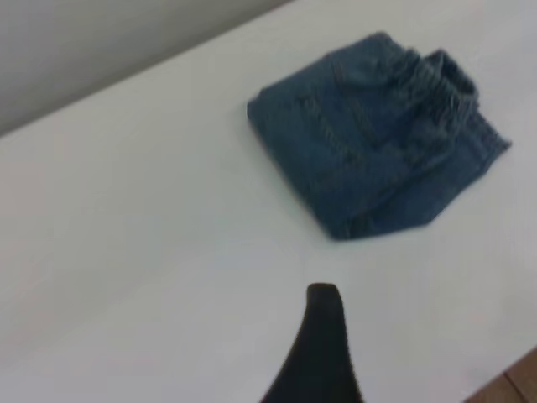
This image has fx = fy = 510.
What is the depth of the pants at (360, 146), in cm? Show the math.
True size ≈ 25.0 cm
Edge pixels: (293, 187), (472, 80)
Apparent size = √((472 - 293)² + (187 - 80)²) = 209 px
Distance from the camera = focal length · true size / apparent size = 510 · 25.0 / 209 = 61.0 cm
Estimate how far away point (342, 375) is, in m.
0.09
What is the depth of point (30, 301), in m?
0.59
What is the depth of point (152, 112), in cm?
70.2
